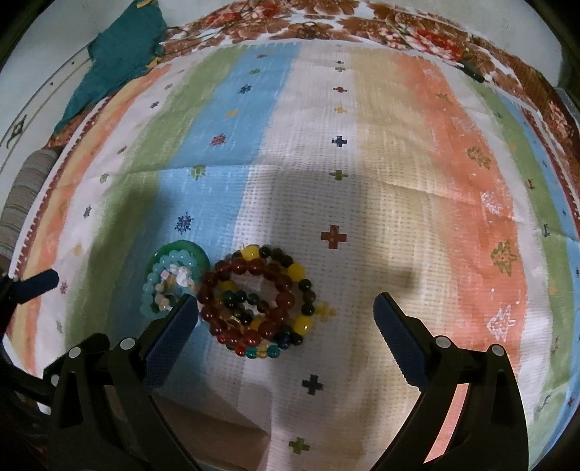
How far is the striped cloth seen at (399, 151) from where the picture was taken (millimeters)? 203 millimeters.
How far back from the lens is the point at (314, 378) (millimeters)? Depth: 136 millimeters.
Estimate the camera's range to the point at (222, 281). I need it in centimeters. That's 17.0 centimeters.
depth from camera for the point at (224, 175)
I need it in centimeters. I'd say 21.1 centimeters.
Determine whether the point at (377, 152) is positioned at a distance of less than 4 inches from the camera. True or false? false
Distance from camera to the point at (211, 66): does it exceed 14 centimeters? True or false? true
